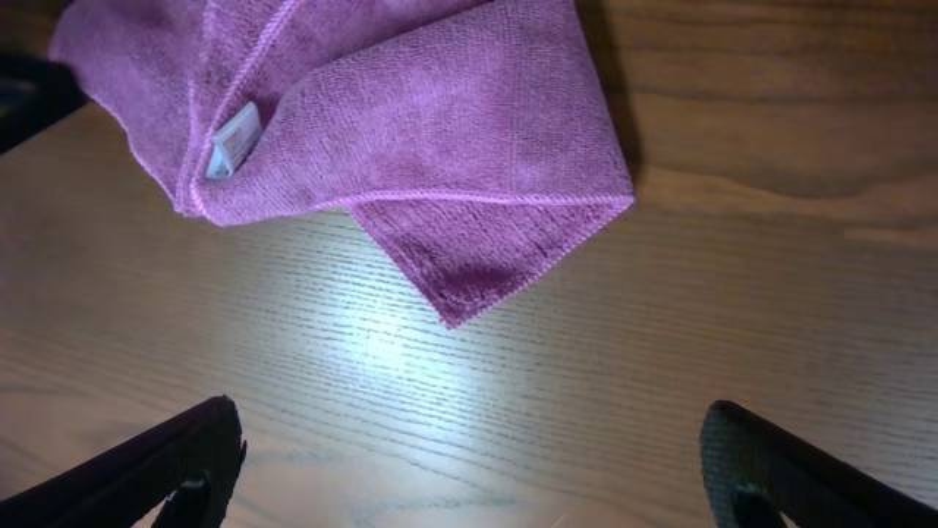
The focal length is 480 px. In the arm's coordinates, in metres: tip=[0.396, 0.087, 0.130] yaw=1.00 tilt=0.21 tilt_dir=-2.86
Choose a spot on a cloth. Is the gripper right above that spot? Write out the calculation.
Cloth: at (428, 100)
Going straight down, the gripper lands at: (512, 255)
Error right in the image ~ -0.031 m
Error up in the image ~ 0.067 m
Image right, in the arm's axes = (cos(yaw), sin(yaw)) = (cos(1.00), sin(1.00)) = (0.540, 0.841)
Image up, in the arm's axes = (-sin(yaw), cos(yaw)) = (-0.841, 0.540)
Move = error right * image right + error up * image up = -0.031 * (0.540, 0.841) + 0.067 * (-0.841, 0.540) = (-0.073, 0.010) m
New position = tip + move = (0.396, 0.087) + (-0.073, 0.010) = (0.323, 0.097) m
Length of the move = sqrt((-0.073)**2 + 0.010**2) = 0.074 m
Lined up (within 0.02 m)? 0.074 >= 0.02, so no
